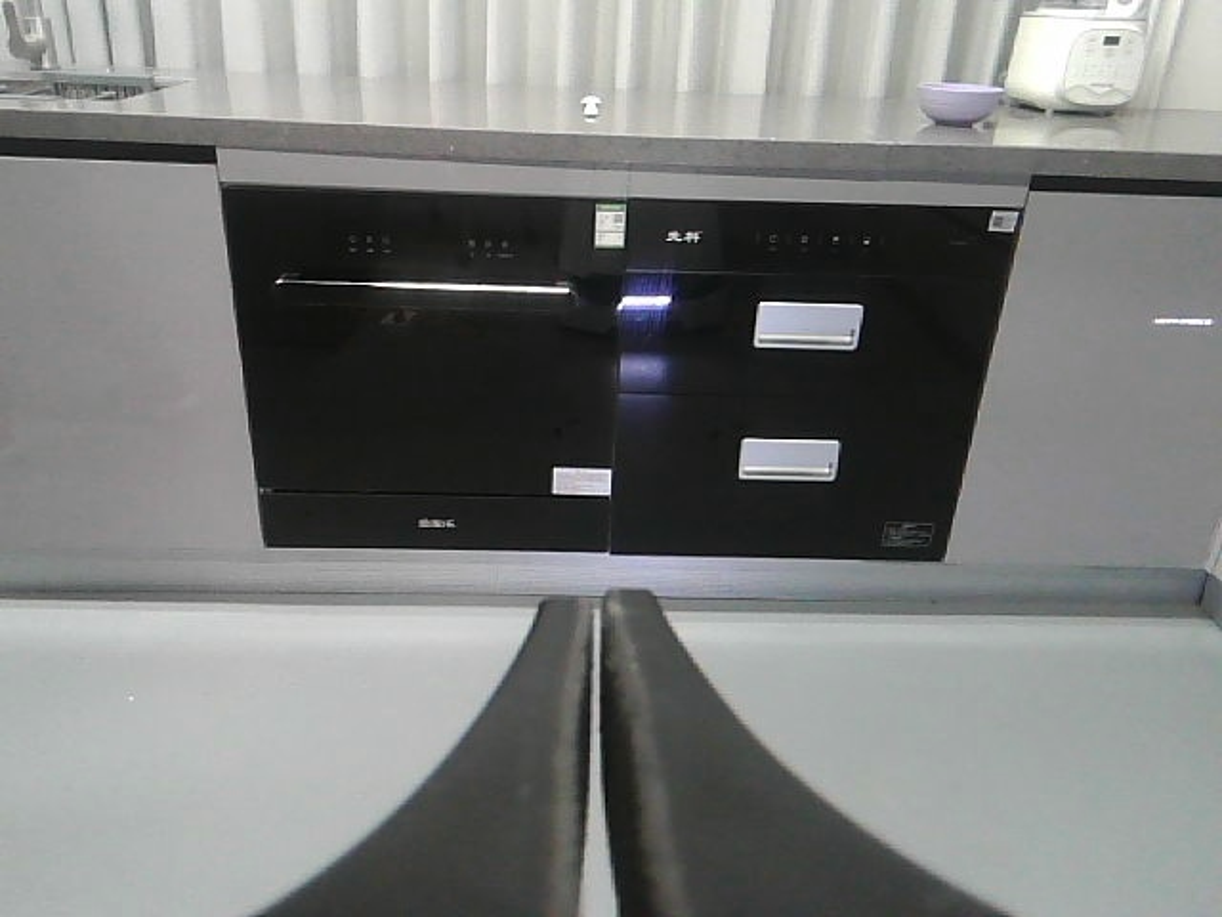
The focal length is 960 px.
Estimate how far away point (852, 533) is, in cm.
166.1
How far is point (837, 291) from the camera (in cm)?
146.3
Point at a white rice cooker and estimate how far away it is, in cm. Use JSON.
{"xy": [1077, 62], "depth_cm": 171.4}
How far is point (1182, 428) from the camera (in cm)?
157.2
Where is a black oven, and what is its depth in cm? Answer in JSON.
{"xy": [422, 363], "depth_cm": 148.9}
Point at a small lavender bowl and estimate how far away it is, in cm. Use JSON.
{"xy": [957, 100], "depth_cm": 150.7}
